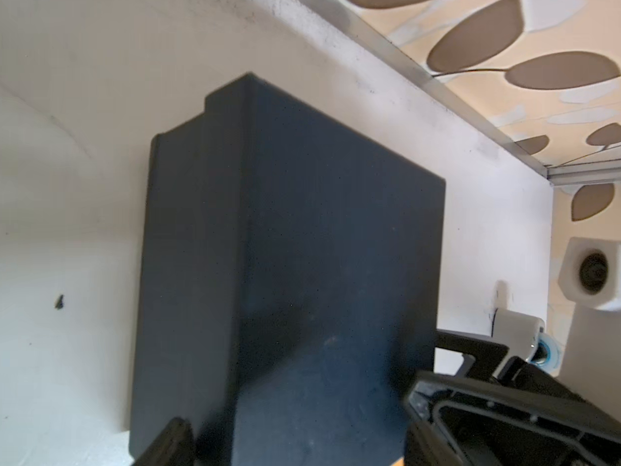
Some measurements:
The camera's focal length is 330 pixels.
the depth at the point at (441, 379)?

Its depth is about 154mm.

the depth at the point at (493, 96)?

Its depth is about 394mm.

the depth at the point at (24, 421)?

Its depth is about 119mm.

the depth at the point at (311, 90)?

Its depth is about 224mm.

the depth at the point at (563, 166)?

Its depth is about 639mm.

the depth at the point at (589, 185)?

Its depth is about 680mm.

